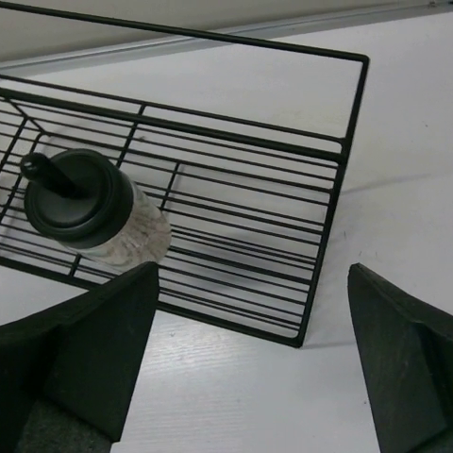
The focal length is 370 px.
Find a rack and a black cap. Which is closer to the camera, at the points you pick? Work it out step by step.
Rack: pixel (245, 189), depth ≈ 49.0 cm
Black cap: pixel (82, 217), depth ≈ 22.1 cm
Comparison: 22.1 < 49.0
Answer: black cap
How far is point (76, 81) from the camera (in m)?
0.57
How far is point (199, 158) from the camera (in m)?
0.51
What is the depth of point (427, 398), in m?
0.07
